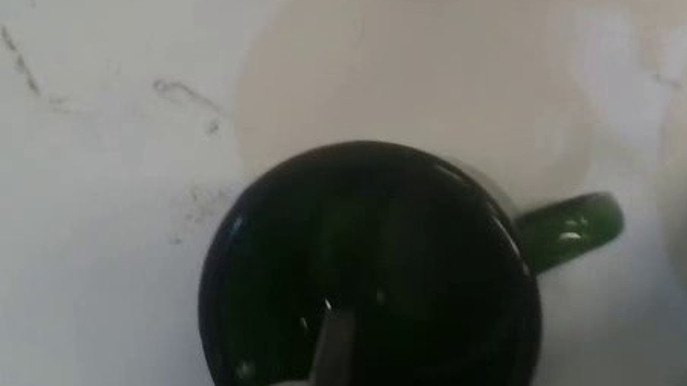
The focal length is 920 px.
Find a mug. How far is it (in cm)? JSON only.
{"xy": [380, 231], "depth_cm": 30.0}
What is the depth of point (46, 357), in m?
0.345
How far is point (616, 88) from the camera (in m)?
0.295
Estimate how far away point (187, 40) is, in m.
0.323
